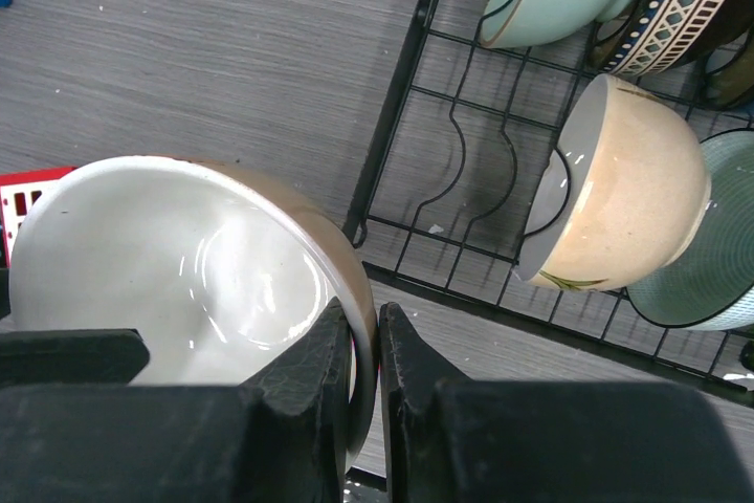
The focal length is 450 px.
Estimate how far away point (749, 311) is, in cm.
21.0
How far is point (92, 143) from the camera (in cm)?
35.4
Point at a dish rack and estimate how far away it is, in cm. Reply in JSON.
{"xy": [480, 102], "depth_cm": 31.5}
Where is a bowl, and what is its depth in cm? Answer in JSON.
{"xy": [175, 248], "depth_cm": 16.3}
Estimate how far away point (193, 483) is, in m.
0.03
